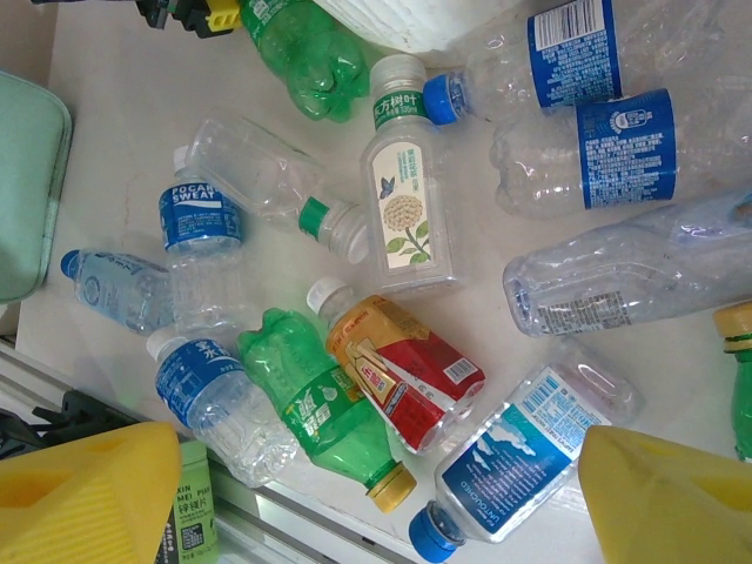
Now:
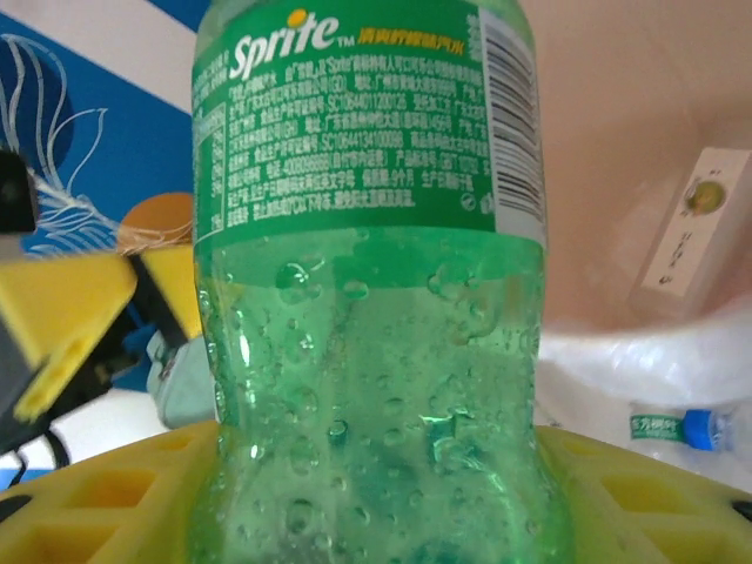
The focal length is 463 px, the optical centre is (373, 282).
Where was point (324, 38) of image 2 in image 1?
out of view
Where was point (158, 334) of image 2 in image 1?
out of view
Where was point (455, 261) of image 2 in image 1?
moved
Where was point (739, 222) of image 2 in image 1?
out of view
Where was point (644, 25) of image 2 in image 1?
out of view
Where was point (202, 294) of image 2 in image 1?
moved
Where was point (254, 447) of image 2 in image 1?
moved
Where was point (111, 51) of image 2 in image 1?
out of view
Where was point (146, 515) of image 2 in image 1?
on the gripper
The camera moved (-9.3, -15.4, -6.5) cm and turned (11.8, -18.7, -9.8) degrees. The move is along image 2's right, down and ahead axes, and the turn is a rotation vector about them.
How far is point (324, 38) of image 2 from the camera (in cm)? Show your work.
Same point in image 1: out of view, so can't triangulate
Depth: about 6.8 cm
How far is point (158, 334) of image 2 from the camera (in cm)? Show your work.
Same point in image 1: out of view, so can't triangulate
Depth: about 27.6 cm
